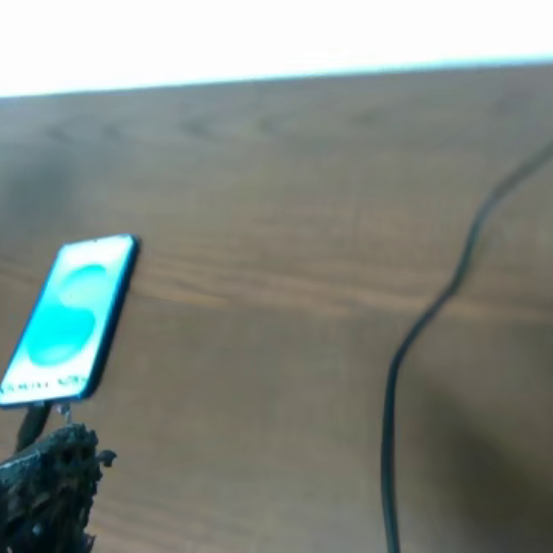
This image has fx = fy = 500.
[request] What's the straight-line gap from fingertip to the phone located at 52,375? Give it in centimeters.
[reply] Approximately 32.3 cm.
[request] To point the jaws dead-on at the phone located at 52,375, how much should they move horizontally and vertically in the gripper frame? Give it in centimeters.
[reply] 19.3 cm to the left, 14.0 cm down.
